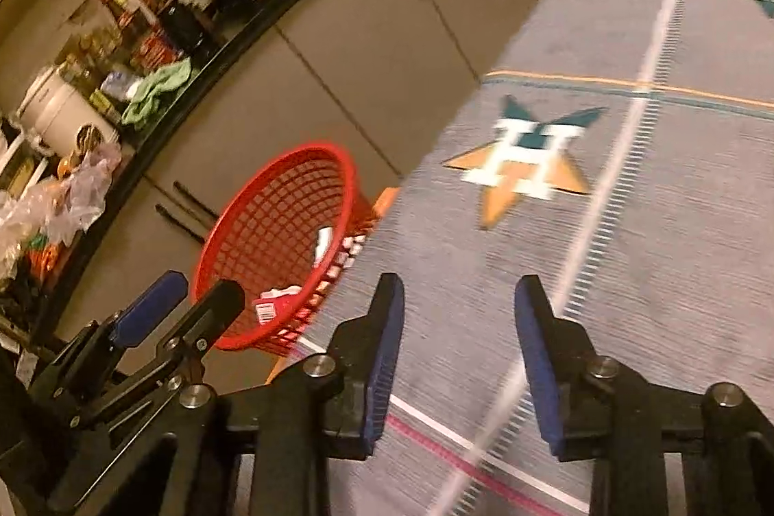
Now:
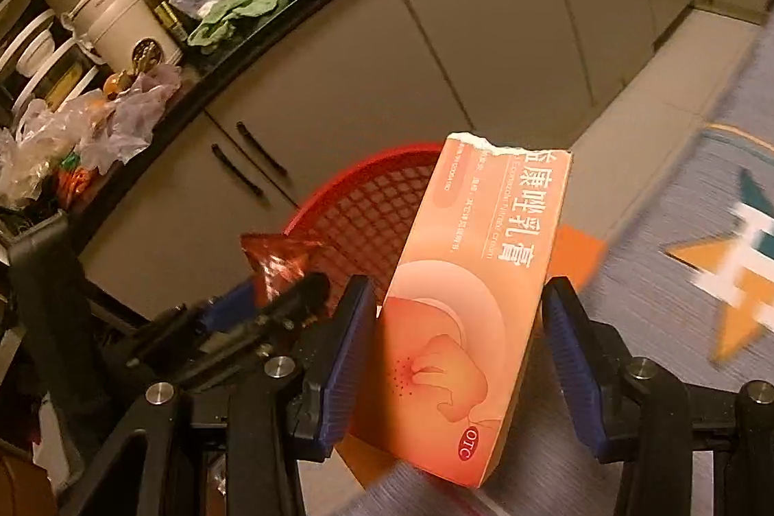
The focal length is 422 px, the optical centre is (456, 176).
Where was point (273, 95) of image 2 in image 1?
[199, 153]
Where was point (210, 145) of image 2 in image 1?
[154, 206]
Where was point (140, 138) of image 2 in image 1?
[95, 206]
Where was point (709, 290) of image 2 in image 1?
[476, 181]
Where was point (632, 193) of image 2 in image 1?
hidden
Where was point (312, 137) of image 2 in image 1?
[238, 185]
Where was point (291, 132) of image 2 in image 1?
[220, 183]
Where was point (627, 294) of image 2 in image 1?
[417, 199]
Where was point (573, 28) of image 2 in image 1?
[457, 45]
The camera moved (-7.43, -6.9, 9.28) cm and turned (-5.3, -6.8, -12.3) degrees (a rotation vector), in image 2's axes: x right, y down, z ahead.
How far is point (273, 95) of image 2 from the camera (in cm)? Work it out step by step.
In image 1: (199, 153)
Lens distortion: too large to triangulate
Depth by eye ≈ 63.9 cm
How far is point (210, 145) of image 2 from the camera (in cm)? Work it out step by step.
In image 1: (154, 206)
Lens distortion: too large to triangulate
Depth by eye ≈ 60.1 cm
